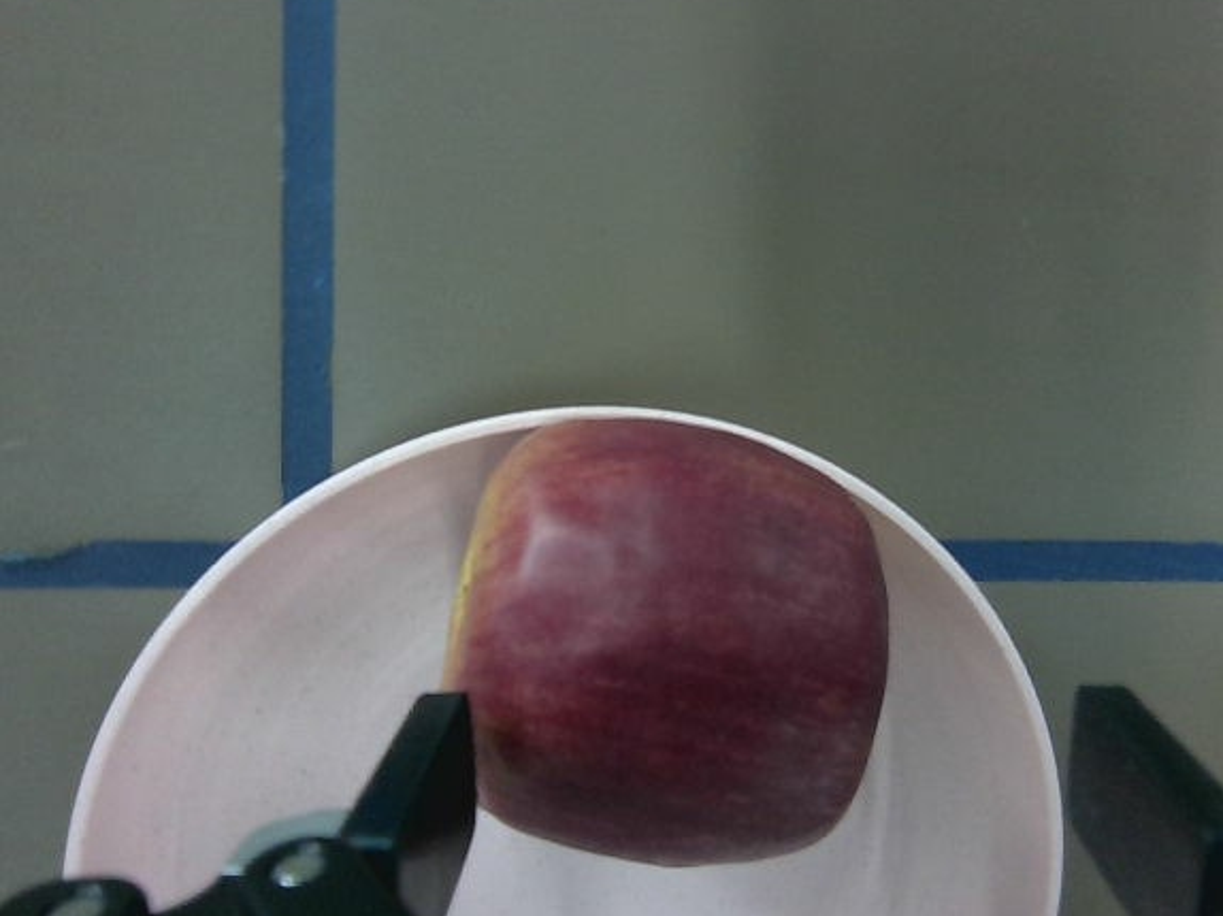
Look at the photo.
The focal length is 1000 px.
Input: is the apple less than 4.3 inches across
Output: Yes
Input: Compared with the plate seen at (271, 687), is the apple further right or left in the photo?
Output: Right
